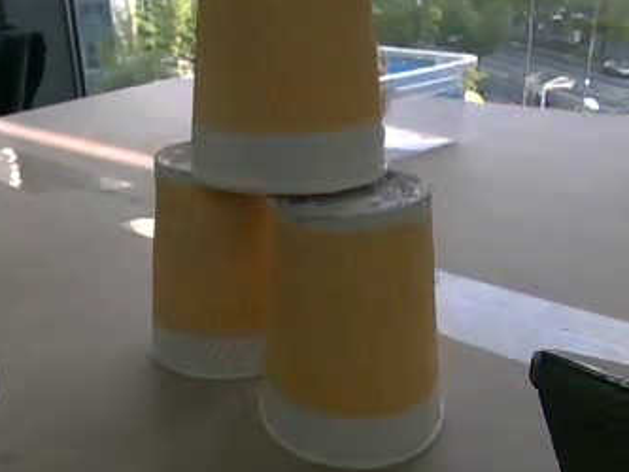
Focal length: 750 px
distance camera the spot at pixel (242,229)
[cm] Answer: approximately 28.3 cm
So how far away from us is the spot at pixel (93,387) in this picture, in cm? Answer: approximately 28.8 cm
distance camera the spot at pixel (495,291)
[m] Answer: approximately 0.362 m
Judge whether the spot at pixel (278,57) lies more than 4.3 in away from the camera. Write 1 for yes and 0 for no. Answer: 1
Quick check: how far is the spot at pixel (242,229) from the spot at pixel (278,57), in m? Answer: approximately 0.069 m
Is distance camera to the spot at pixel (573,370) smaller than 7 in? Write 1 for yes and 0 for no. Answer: 1
